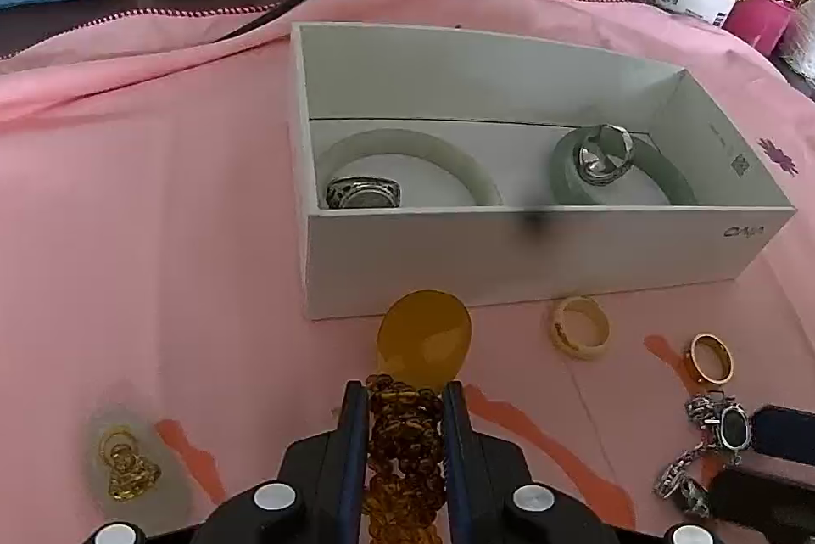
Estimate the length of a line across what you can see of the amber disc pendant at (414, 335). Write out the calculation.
Actual size ≈ 2.4 cm
Opposite edges: (379, 325), (468, 351)
Apparent size = √((468 - 379)² + (351 - 325)²) = 93 px
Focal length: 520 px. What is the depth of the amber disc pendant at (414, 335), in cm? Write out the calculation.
Distance from the camera = focal length · actual size / apparent size = 520 · 2.4 / 93 = 13.4 cm
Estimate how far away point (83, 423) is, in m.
0.121
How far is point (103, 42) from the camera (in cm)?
19.8
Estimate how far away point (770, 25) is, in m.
0.375
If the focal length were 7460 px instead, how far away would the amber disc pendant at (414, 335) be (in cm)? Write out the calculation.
Distance from the camera = focal length · actual size / apparent size = 7460 · 2.4 / 93 = 192.5 cm
